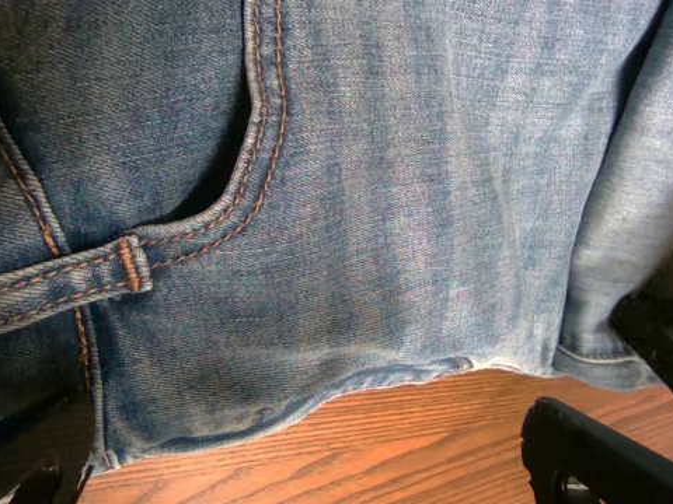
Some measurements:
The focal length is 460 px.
If we only count the gripper's forward direction, how far is the jeans seen at column 352, row 210 from the fingertips (centimeters)? Reply in plain English. About 5.3 centimeters, forward only.
In this wrist-cam shot, is the jeans seen at column 352, row 210 on the left or the right side of the fingers? Reply in plain English. Right.
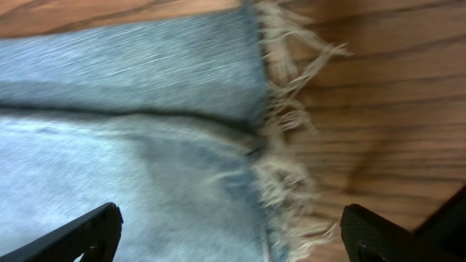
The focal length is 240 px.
If we only count the gripper's forward direction, how far is the frayed hem seen at column 278, row 175 from the fingertips (centimeters)? Reply in plain English. About 1.8 centimeters, forward only.
In this wrist-cam shot, is the frayed hem seen at column 278, row 175 on the left or the right side of the fingers? Reply in plain English. Right.
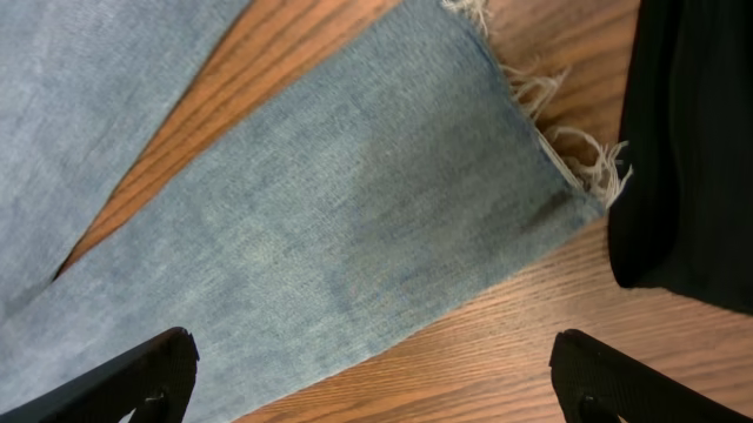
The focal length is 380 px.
If we only count the gripper's forward direction, how far is the black garment seen at column 694, row 141 from the fingertips (centimeters)? Reply in plain English. About 7.2 centimeters, forward only.
In this wrist-cam shot, is the black garment seen at column 694, row 141 on the left or the right side of the fingers? Reply in plain English. Right.
